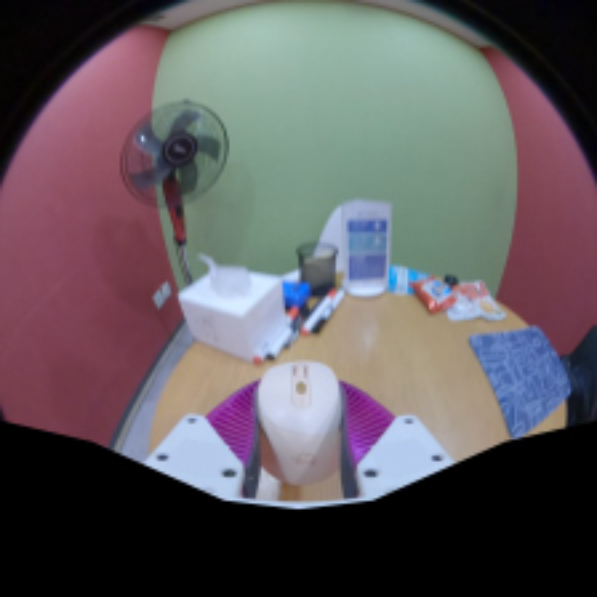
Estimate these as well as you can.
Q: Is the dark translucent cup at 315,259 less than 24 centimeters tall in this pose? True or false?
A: true
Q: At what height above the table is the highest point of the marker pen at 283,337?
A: approx. 1.6 centimeters
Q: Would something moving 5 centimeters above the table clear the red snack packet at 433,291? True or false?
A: true
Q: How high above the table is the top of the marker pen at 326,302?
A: approx. 1.6 centimeters
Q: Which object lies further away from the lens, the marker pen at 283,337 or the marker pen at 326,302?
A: the marker pen at 326,302
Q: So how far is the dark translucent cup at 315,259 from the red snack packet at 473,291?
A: approx. 42.3 centimeters
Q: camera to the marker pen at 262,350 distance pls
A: approx. 35.9 centimeters
